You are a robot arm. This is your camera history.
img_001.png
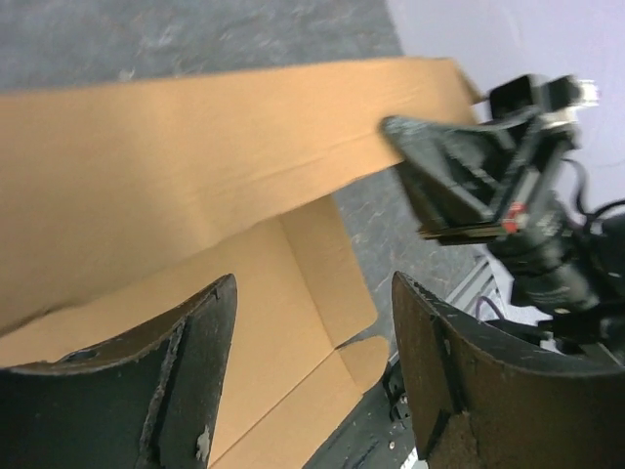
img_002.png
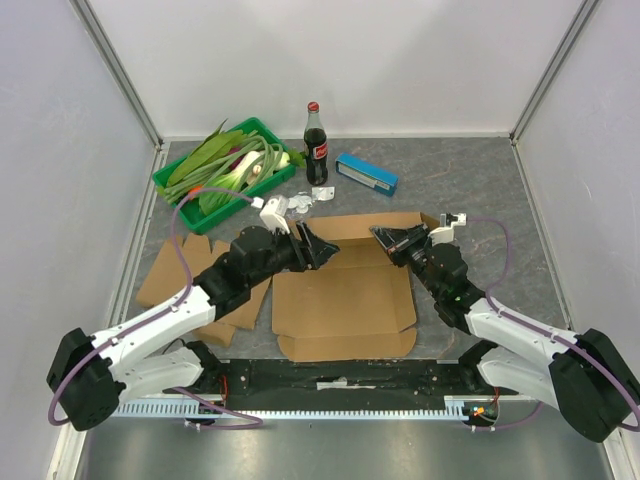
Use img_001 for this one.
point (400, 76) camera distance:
9.1 inches.
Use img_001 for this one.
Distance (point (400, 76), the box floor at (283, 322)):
9.7 inches.
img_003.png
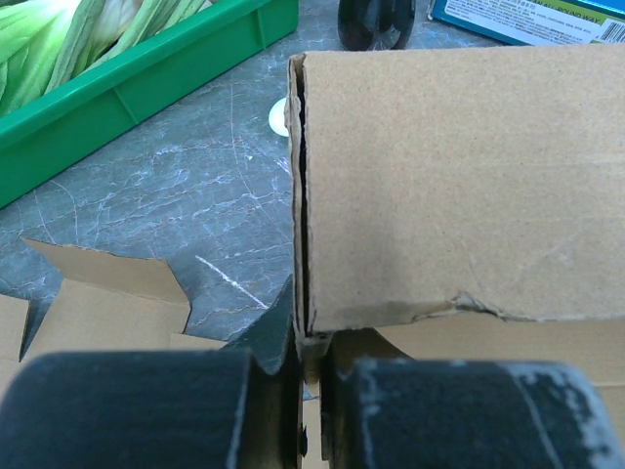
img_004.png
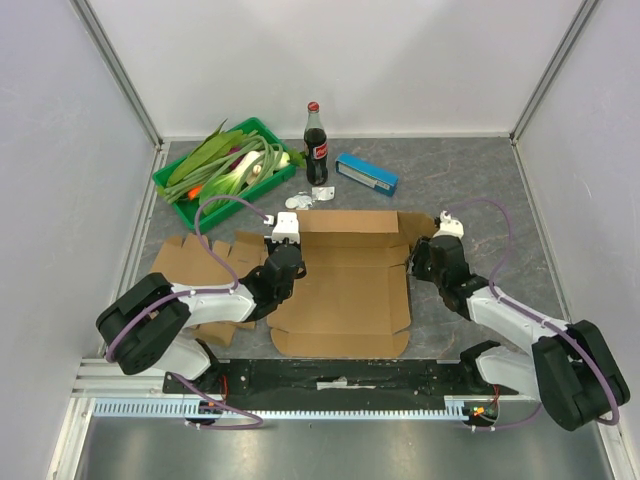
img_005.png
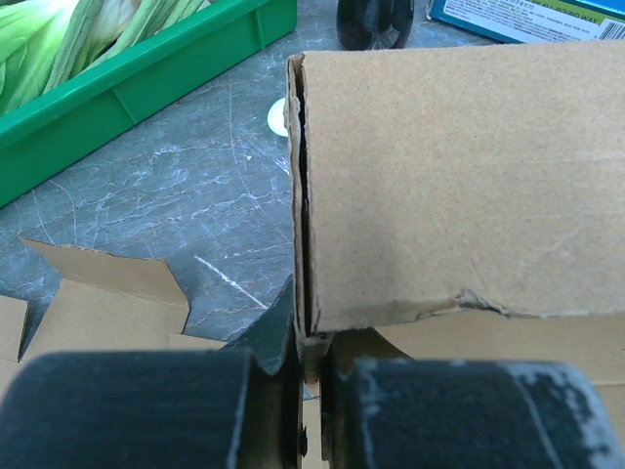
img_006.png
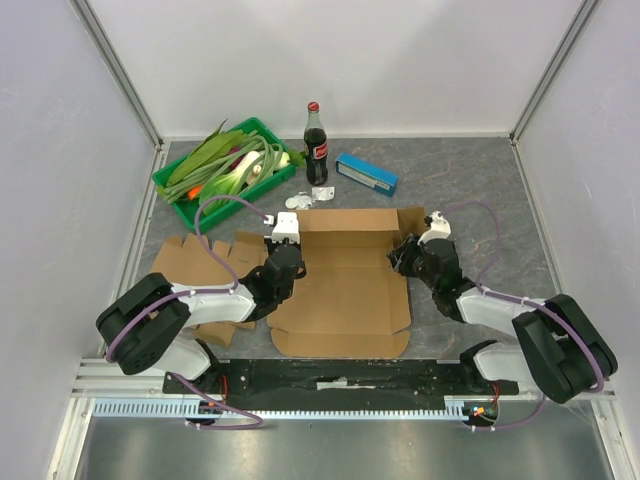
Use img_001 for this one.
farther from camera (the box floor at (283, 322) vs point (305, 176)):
The box floor at (283, 322).
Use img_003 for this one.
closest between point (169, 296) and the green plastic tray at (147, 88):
Point (169, 296).
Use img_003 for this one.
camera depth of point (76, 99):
9.6 inches.
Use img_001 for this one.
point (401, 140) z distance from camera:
8.3 inches.
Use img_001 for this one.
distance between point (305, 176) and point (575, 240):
8.2 inches.
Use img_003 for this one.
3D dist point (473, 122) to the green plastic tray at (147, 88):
10.8 inches.
